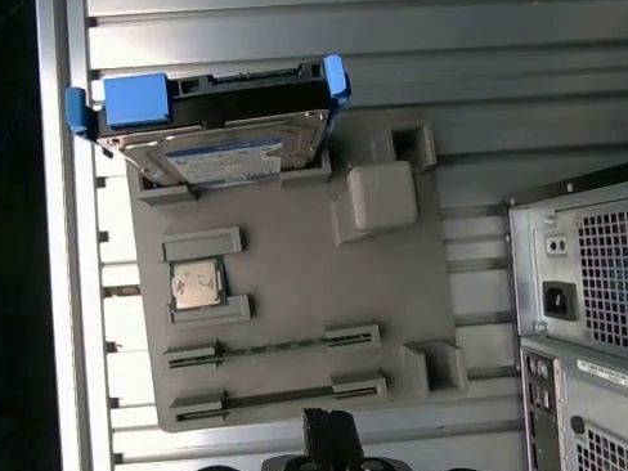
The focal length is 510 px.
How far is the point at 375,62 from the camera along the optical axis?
0.381 m

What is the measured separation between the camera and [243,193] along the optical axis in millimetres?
362

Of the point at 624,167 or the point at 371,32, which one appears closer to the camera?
the point at 624,167

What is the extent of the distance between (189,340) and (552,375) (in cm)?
23.9

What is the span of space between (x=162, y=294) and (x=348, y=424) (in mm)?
241

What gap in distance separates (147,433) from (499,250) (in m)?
0.289

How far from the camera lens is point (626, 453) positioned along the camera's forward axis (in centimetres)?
26.4

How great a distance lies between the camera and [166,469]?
357 mm

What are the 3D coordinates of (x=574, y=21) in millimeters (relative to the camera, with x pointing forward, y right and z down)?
(393, 198, -163)

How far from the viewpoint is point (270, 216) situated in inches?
14.28

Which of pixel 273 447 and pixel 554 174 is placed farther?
pixel 554 174

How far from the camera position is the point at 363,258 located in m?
0.367

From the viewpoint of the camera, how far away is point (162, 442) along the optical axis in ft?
1.172

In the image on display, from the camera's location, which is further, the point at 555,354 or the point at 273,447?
the point at 273,447

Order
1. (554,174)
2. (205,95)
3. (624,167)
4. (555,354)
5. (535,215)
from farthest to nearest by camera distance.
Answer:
(554,174)
(535,215)
(555,354)
(624,167)
(205,95)

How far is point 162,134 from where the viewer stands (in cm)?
21.8

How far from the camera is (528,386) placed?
360mm

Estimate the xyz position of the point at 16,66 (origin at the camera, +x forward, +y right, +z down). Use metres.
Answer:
(1.164, -0.703, -0.400)

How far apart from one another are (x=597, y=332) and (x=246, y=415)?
0.231 metres

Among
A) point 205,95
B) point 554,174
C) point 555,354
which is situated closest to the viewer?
point 205,95

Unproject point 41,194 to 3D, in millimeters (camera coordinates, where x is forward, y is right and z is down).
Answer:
(1153, -634, -95)

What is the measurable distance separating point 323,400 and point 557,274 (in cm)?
18.0

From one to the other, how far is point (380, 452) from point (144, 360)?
7.18 inches
